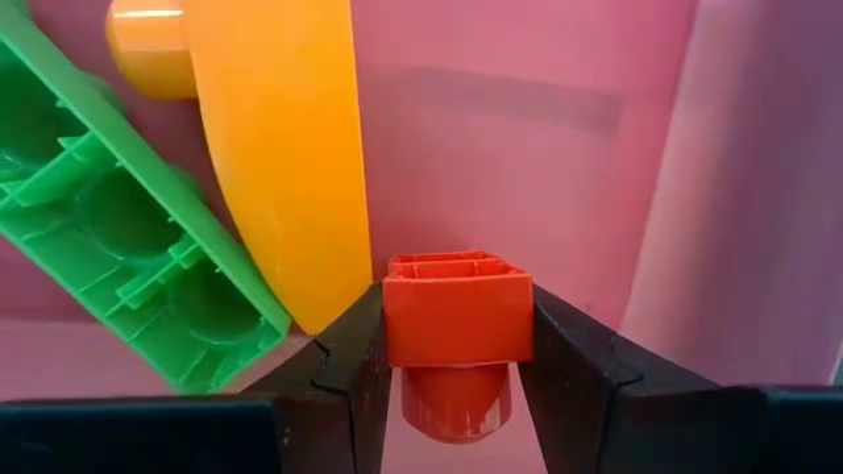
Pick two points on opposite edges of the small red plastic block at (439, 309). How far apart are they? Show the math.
Real span ≈ 3.0 cm
Edges: (385, 311), (532, 307)
Apparent span = √((532 - 385)² + (311 - 307)²) = 147 px
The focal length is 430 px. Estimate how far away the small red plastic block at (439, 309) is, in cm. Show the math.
Depth = focal length × real span / apparent span = 430 × 3.0 / 147 = 8.8 cm
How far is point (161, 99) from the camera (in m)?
0.13
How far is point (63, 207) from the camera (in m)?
0.11
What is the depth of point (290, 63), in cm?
9.3
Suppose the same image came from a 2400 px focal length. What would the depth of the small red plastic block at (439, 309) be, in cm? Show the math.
Depth = focal length × real span / apparent span = 2400 × 3.0 / 147 = 49.0 cm
